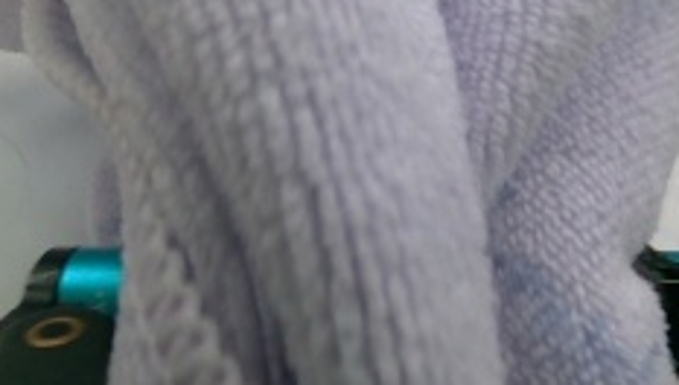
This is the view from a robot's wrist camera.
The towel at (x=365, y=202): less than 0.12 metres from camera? yes
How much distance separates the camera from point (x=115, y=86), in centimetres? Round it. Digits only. 6
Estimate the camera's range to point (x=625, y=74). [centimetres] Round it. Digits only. 7
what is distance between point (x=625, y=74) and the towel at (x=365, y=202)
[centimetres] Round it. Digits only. 4
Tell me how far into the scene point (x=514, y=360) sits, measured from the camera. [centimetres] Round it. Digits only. 7
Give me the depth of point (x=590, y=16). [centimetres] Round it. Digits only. 6
